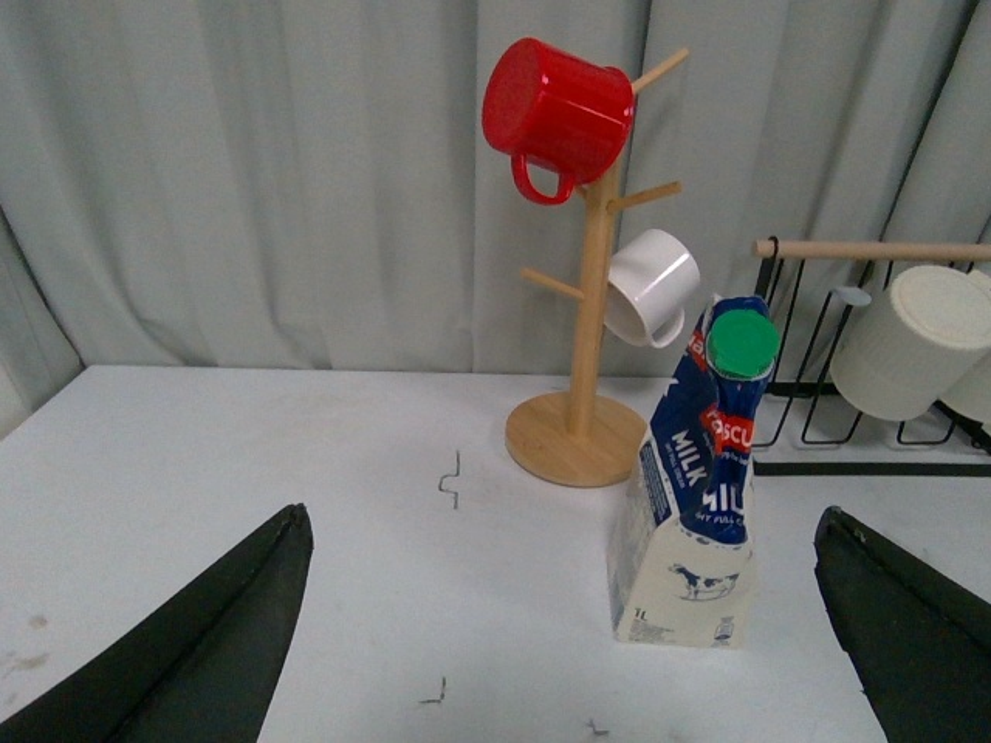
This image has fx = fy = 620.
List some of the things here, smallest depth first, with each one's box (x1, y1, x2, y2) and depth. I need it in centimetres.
milk carton: [607, 297, 779, 647]; 31.4 cm
red mug: [482, 39, 635, 204]; 34.7 cm
white mug: [830, 265, 991, 421]; 41.5 cm
white mug: [605, 229, 700, 348]; 46.3 cm
gray curtain: [0, 0, 991, 373]; 51.4 cm
wooden mug tree: [505, 50, 689, 488]; 52.5 cm
black dish rack: [753, 237, 991, 477]; 54.4 cm
gray curtain: [0, 212, 81, 437]; 57.7 cm

